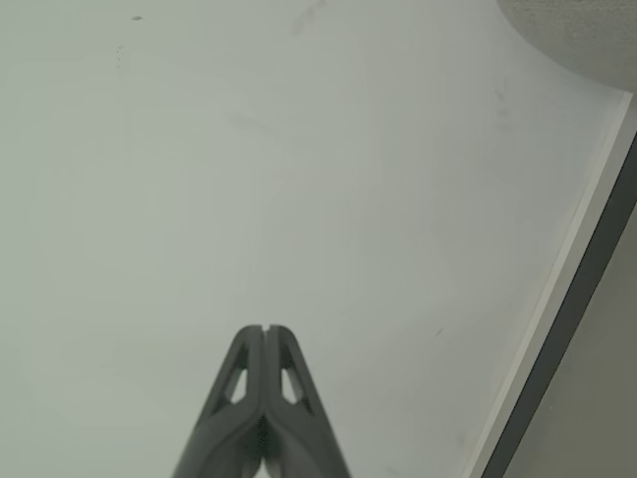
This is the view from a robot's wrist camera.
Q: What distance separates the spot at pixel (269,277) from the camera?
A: approximately 59.2 cm
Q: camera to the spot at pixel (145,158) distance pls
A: approximately 52.3 cm
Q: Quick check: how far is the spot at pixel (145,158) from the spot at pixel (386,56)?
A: approximately 27.4 cm
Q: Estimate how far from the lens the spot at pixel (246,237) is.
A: approximately 57.0 cm
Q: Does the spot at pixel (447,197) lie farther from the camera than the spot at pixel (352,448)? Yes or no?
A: no
